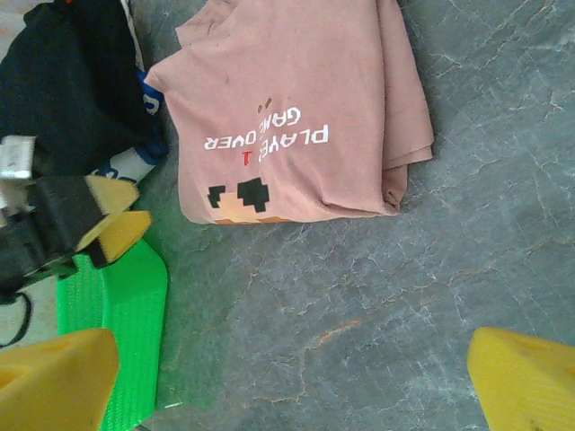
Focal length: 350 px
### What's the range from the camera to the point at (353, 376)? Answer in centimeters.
around 28.4 cm

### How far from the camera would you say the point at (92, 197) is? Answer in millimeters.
around 280 mm

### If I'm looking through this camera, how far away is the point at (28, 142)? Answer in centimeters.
around 31.1 cm

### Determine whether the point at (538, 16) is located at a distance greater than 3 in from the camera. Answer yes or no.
yes

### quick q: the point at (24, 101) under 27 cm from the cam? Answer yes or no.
no

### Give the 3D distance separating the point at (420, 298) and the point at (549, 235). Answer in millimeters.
around 86 mm

